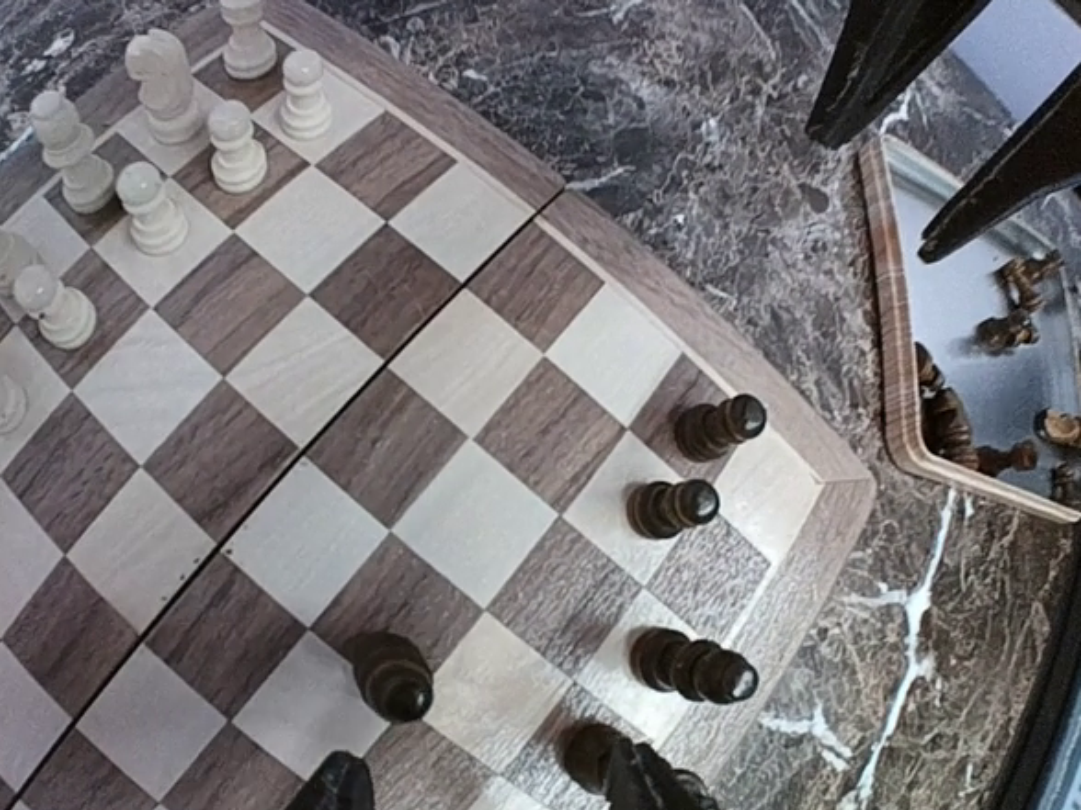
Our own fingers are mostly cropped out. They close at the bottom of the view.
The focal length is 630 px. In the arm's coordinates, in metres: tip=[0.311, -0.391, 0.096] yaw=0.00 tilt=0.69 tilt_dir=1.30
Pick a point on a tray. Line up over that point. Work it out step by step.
Tray: pixel (890, 313)
Spot straight below the gripper: (444, 719)
Error right in the image ≈ 0.188 m
Error up in the image ≈ 0.133 m
Image right, in the arm's axes = (cos(yaw), sin(yaw)) = (cos(0.00), sin(0.00)) = (1.000, 0.000)
Image up, in the arm's axes = (-sin(yaw), cos(yaw)) = (0.000, 1.000)
Move = error right * image right + error up * image up = 0.188 * (1.000, 0.000) + 0.133 * (0.000, 1.000) = (0.188, 0.133) m
Goal = tip + move = (0.311, -0.391) + (0.188, 0.133) = (0.499, -0.258) m
Distance to move = sqrt(0.188^2 + 0.133^2) = 0.230 m
Lined up before moving (within 0.02 m)? 0.230 >= 0.02, so no
